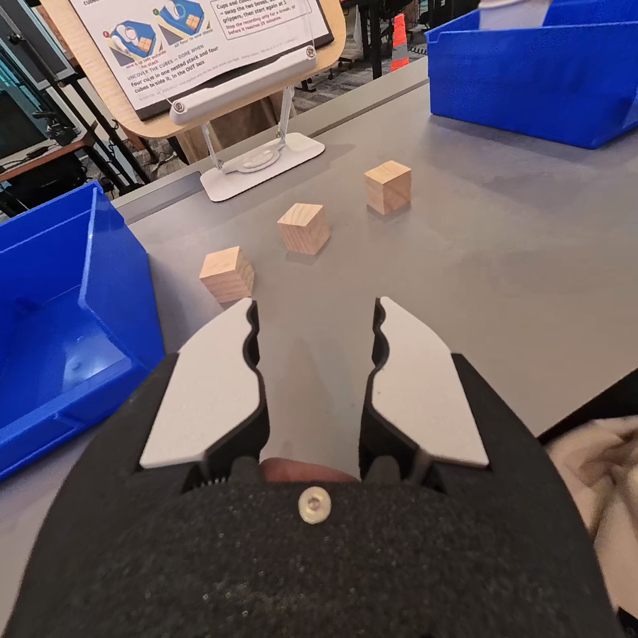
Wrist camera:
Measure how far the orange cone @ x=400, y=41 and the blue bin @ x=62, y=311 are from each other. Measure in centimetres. 199.3 centimeters
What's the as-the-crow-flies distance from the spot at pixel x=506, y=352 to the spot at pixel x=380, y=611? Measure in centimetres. 19.3 centimeters
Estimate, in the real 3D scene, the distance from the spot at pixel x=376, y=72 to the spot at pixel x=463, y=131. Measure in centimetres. 279.4 centimeters
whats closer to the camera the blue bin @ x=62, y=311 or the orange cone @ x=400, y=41 the blue bin
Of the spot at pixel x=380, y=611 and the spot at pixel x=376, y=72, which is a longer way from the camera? the spot at pixel x=376, y=72
